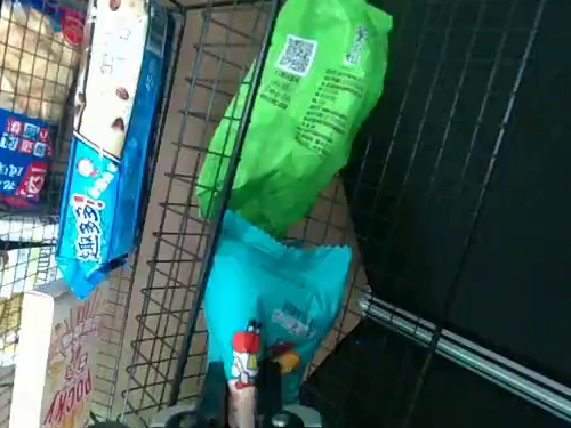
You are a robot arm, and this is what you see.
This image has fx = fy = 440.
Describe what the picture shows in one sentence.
A gripper reaches into black wire baskets holding colorful packaged snacks, including green and teal packets, a blue and white packet and a Pocky box.

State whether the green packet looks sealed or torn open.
It looks sealed.

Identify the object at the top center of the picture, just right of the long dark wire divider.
It is a bright green plastic snack packet with a QR code printed on it.

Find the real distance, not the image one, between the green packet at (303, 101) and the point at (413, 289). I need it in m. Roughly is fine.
~0.76 m

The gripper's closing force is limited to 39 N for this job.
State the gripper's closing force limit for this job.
39 N

